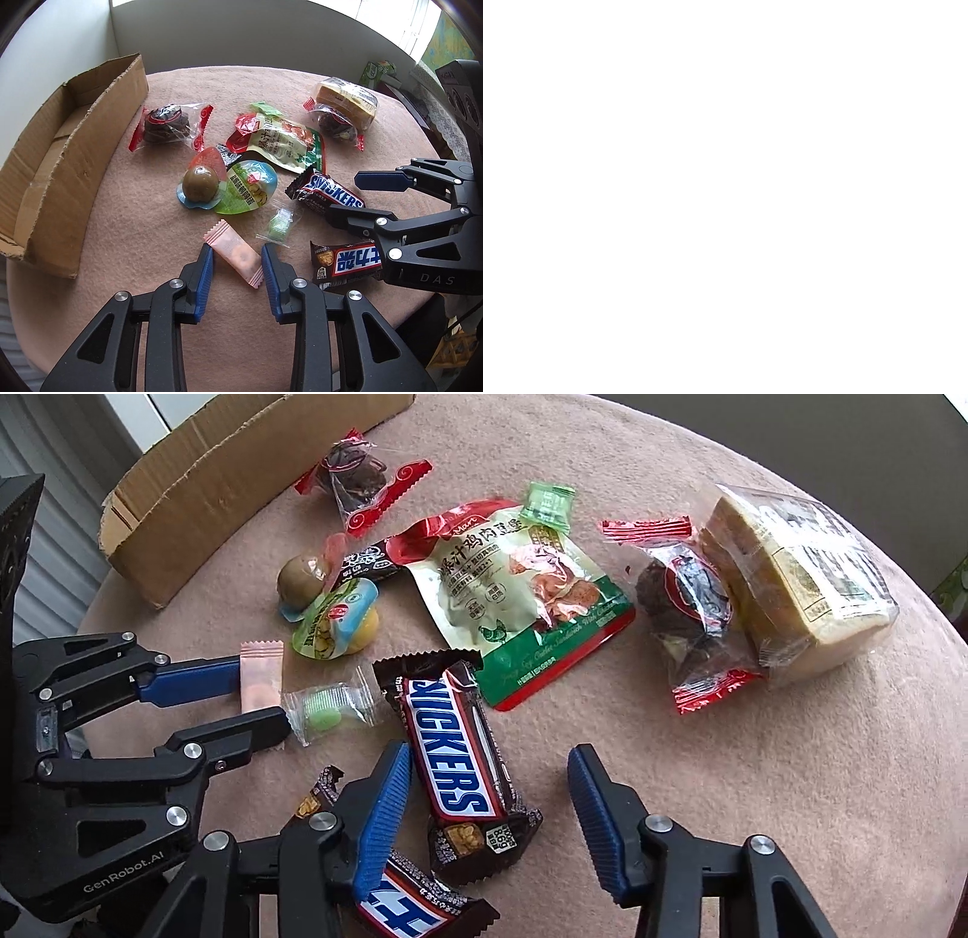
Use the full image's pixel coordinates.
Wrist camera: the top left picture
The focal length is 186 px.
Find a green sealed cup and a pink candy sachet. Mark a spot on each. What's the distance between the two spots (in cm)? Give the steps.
Green sealed cup: pixel (251, 190), depth ~ 12.5 cm
Pink candy sachet: pixel (239, 253), depth ~ 11.6 cm
Gap in the image plane ~ 4.2 cm
Depth gap = 12.5 - 11.6 = 0.9 cm
Straight-line distance = sqrt(gap in the image plane**2 + depth gap**2) = sqrt(4.2**2 + 0.9**2) = 4.3 cm
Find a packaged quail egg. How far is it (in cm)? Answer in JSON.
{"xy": [200, 184], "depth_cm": 12.7}
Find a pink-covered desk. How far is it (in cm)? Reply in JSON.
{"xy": [127, 229], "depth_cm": 12.1}
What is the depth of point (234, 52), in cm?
54.2
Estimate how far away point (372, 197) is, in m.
0.153
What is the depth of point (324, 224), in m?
0.137
